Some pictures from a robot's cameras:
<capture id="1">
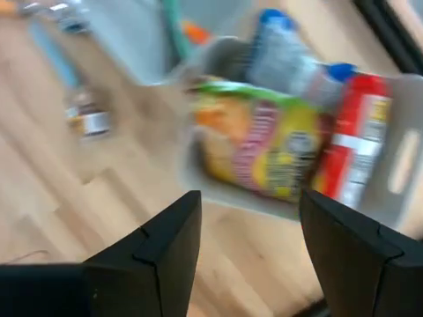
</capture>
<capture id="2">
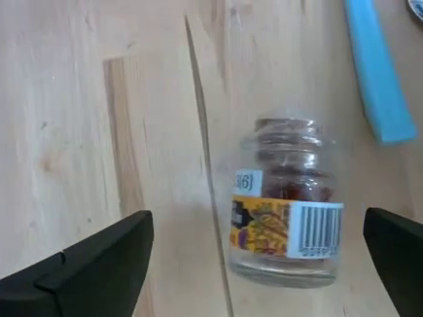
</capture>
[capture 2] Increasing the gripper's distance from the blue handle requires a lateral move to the left.
